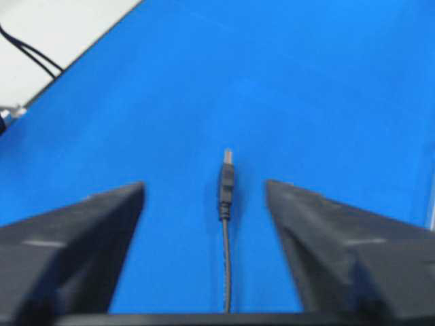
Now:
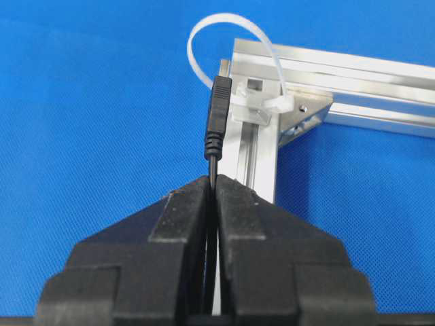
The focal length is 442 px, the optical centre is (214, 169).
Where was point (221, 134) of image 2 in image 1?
moved
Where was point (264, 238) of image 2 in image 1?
on the gripper
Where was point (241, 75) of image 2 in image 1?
out of view
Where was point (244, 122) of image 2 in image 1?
out of view
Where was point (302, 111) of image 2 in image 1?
out of view
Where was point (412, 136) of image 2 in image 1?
out of view
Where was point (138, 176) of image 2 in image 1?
[372, 184]
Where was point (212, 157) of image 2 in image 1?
moved
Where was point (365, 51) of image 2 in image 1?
out of view
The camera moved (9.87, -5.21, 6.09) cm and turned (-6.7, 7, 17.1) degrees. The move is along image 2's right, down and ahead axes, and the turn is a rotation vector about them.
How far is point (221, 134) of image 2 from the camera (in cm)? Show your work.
In image 1: it moved, so can't triangulate
Depth by eye ≈ 14.7 cm
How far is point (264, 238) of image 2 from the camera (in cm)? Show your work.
In image 1: it moves with the camera, so can't triangulate
Depth by eye ≈ 9.6 cm
